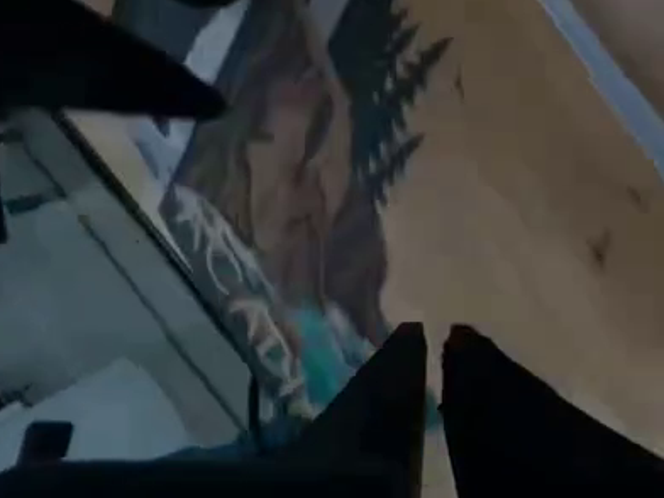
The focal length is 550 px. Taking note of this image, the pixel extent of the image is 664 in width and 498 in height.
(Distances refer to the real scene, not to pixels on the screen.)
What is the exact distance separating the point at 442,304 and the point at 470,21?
9.2 centimetres

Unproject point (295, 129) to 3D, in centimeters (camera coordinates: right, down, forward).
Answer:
(-1.3, -4.4, 20.6)

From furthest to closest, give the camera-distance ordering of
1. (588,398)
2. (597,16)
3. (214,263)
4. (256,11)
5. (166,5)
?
(214,263), (166,5), (256,11), (588,398), (597,16)

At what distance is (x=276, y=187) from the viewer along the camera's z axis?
0.227m

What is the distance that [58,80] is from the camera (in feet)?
0.439

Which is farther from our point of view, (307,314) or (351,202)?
(307,314)

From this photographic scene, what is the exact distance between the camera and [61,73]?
13.2 centimetres

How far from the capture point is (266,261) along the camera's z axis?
25.2 cm

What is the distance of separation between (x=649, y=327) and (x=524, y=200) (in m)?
0.047

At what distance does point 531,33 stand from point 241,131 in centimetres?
13.0

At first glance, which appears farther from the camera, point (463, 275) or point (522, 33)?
point (463, 275)

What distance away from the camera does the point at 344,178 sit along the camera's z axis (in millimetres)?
198

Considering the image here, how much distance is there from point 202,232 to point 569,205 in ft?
0.625

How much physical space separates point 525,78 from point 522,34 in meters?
0.011

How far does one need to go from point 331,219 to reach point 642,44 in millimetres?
124

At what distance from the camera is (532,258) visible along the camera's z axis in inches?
6.12

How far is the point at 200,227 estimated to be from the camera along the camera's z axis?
282mm

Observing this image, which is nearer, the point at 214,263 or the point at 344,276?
the point at 344,276

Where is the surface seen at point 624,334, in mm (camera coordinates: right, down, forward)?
(80, 24, 144)

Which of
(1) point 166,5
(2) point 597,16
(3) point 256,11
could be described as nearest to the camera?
(2) point 597,16

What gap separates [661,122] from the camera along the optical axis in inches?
4.61

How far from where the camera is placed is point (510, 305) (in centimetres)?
16.7

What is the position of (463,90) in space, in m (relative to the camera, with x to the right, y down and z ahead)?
(0.037, -0.044, 0.150)
